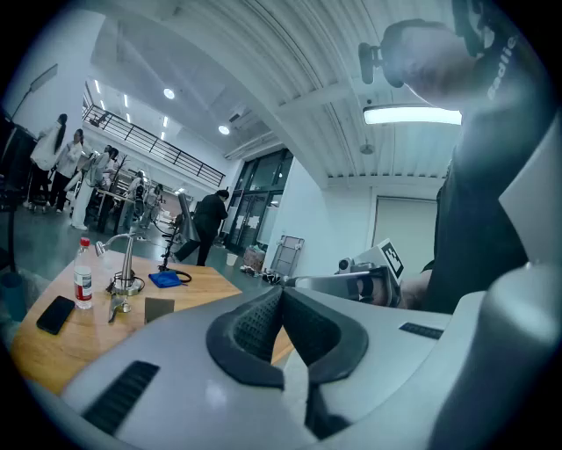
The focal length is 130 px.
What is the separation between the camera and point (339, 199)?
266.6cm

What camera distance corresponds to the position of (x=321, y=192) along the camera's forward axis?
2.95 m

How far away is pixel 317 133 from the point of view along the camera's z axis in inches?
69.29

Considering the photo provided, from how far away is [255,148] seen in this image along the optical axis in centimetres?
488.4

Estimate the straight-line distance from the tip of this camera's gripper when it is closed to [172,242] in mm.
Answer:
899

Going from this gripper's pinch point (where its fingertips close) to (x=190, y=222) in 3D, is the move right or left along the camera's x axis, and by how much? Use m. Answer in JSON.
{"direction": "left", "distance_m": 0.568}

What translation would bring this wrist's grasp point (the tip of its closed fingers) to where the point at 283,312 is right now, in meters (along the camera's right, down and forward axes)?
(-0.006, 0.019, -0.013)

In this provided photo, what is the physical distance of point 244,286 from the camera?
2.09 meters

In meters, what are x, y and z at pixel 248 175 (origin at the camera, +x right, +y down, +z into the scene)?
(-1.441, -2.104, 5.486)

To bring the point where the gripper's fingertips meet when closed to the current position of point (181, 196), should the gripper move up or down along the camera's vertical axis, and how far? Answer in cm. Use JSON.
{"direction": "up", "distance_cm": 22.3}

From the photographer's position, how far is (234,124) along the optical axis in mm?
4013

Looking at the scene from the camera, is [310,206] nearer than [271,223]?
Yes

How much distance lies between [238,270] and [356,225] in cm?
270.9

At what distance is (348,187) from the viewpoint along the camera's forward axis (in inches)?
102.12

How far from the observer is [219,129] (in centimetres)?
430.4

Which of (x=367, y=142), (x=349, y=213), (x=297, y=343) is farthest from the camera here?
(x=349, y=213)

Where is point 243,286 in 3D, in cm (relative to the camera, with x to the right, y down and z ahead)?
(-64.9, 108.2, 212.5)

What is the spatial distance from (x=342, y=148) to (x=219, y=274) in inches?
96.04

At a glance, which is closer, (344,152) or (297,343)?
(297,343)

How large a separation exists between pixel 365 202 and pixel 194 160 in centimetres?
617.8

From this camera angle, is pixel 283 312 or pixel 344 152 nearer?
pixel 283 312

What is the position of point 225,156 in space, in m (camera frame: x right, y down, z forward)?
(-2.617, -3.168, 5.546)

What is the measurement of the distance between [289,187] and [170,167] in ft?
15.38

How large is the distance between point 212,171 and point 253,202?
270.1 centimetres

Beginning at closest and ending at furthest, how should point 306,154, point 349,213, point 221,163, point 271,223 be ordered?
point 306,154, point 349,213, point 271,223, point 221,163

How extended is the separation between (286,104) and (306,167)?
116.9 cm

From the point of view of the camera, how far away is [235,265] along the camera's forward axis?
10.328 feet
